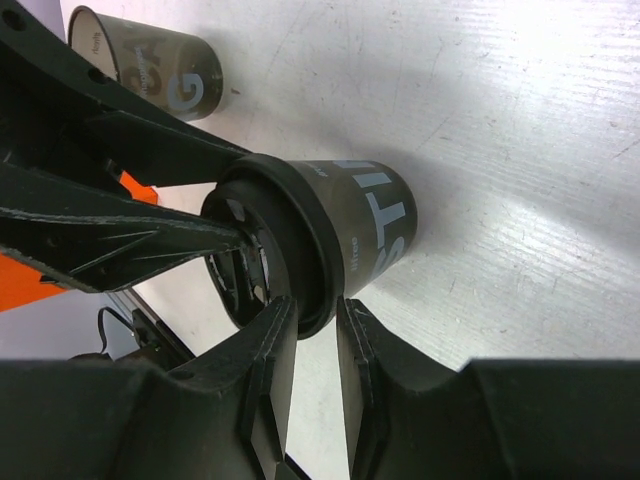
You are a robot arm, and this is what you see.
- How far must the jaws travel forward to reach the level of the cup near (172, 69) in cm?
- 19.1 centimeters forward.
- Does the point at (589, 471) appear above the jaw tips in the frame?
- No.
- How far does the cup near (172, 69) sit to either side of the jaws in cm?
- Estimate: 10.1 centimeters to the left.
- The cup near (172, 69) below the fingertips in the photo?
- No.
